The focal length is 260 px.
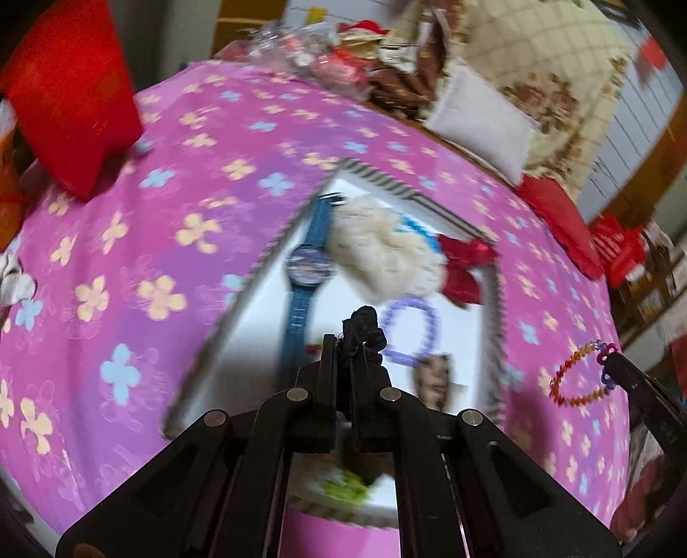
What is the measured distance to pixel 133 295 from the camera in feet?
0.54

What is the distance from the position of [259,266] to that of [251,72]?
0.61 meters

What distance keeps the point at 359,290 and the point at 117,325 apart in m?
0.21

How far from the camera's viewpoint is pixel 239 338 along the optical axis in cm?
17.9

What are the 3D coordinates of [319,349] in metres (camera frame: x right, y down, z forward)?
(-0.015, 0.051, 0.194)

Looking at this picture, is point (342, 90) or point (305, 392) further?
point (342, 90)

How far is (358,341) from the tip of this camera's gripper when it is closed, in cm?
2.2

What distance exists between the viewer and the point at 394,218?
0.877 feet

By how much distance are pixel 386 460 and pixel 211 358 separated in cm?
13.5

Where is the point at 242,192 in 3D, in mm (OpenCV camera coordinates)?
(-105, -95, 262)

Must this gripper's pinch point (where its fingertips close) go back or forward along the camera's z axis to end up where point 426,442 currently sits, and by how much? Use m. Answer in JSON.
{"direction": "back", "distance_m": 0.074}

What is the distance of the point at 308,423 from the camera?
7.0 centimetres

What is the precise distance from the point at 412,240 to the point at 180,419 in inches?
9.95

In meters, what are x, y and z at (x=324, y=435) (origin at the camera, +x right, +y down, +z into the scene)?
(-0.004, 0.044, 0.066)

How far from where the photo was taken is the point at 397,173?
392 millimetres

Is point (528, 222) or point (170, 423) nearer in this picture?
point (170, 423)

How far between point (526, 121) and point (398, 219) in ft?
3.24

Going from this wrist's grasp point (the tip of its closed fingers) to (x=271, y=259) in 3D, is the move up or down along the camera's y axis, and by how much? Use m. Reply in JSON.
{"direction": "up", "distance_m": 0.052}

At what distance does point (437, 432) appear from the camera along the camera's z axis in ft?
0.21

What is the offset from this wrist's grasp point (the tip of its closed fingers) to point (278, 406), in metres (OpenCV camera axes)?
(-0.018, 0.003, -0.059)

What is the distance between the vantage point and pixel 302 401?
75 mm

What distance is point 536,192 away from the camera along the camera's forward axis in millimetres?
647

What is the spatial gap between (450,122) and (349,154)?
558 mm

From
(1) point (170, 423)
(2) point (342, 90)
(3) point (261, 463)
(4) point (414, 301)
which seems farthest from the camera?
(2) point (342, 90)

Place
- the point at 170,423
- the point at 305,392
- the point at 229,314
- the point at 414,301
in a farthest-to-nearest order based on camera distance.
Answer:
1. the point at 414,301
2. the point at 229,314
3. the point at 170,423
4. the point at 305,392

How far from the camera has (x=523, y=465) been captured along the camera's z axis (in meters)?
0.04

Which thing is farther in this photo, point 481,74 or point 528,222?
point 481,74
